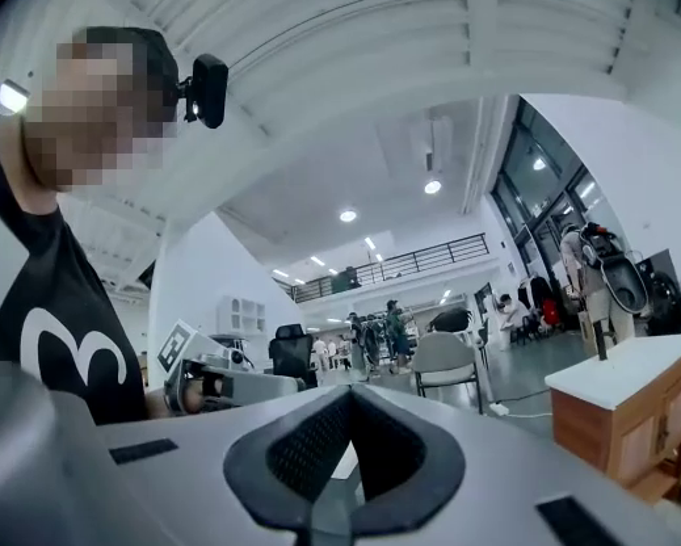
How far from the camera would you say the spot at pixel (x=350, y=200) is?
(1) 322 centimetres (2) 698 centimetres
(2)
How far are the spot at pixel (x=526, y=213) and the spot at pixel (x=458, y=185) from each other?
(1) 128 centimetres (2) 266 centimetres
(2)
In three-dimensional space, how far apart are the spot at pixel (x=230, y=164) and the spot at pixel (x=452, y=145)?
(1) 569 centimetres (2) 270 centimetres
(1)
Compute the depth of the spot at pixel (x=458, y=185) in camera coordinates.
(1) 591 centimetres (2) 2251 centimetres (3) 1153 centimetres
(1)
Depth reading at the spot at pixel (x=452, y=145)?
(1) 461 centimetres (2) 316 centimetres
(1)
If you stretched a string from the spot at pixel (x=289, y=187) straight to the spot at pixel (x=445, y=238), how long would it be?
(1) 337 centimetres (2) 576 centimetres
(2)
